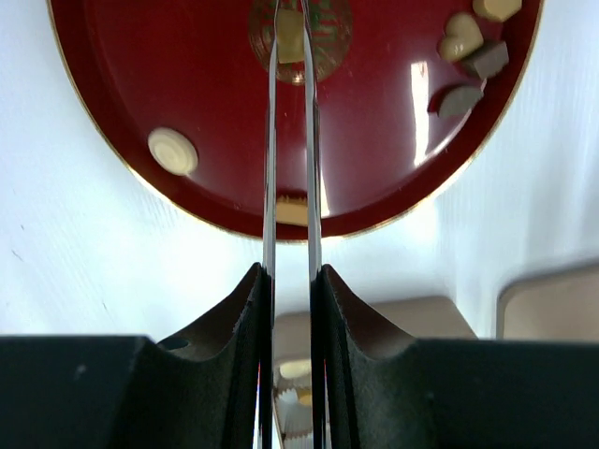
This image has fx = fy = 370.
If the photo were rotated 180 degrees, which side of the cream heart would the flat cream disc be on, right or left?
Answer: Right
Wedging a spacer between the flat cream disc and the cream heart, should it be placed just left or right of the flat cream disc in the image?
Answer: Right
Turn the image a quarter turn anticlockwise: which of the flat cream disc or the cream heart is then nearer the right-hand edge?
Answer: The flat cream disc
